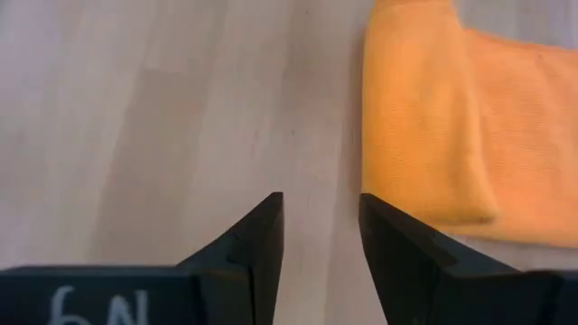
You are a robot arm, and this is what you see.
What's the range from the camera to pixel column 114, row 76?
A) 32.8 inches B) 69.1 inches C) 15.6 inches D) 7.4 inches
D
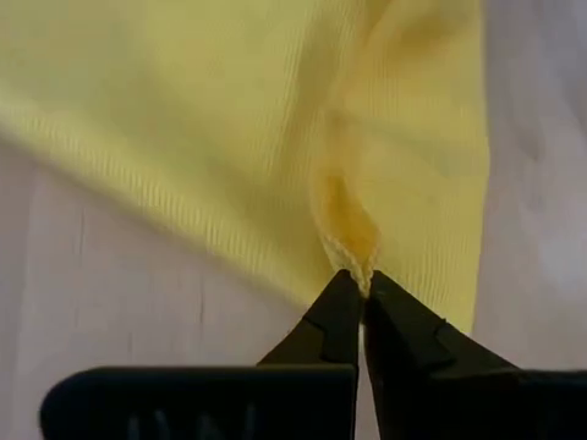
What's the range from the camera to pixel column 231, row 220?
A) 23.1 inches B) 5.6 inches C) 2.8 inches D) 11.4 inches
B
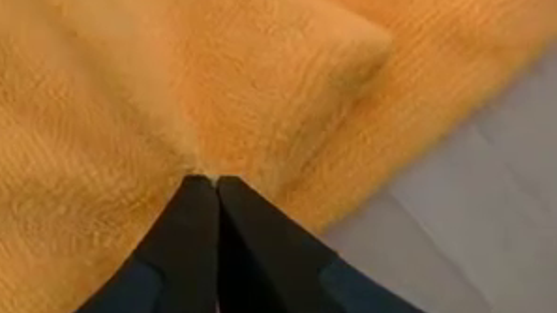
What's the range from the camera to pixel column 338, row 92?
A) 5.2 inches B) 3.5 inches C) 7.8 inches
A
